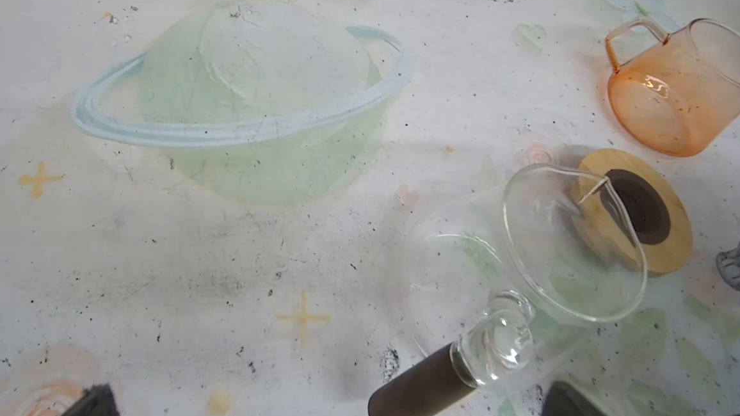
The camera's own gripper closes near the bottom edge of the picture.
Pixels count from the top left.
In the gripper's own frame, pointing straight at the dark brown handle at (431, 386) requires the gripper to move down.
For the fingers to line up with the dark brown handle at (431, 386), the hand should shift 0.046 meters to the right.
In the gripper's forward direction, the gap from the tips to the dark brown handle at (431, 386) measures 0.070 meters.
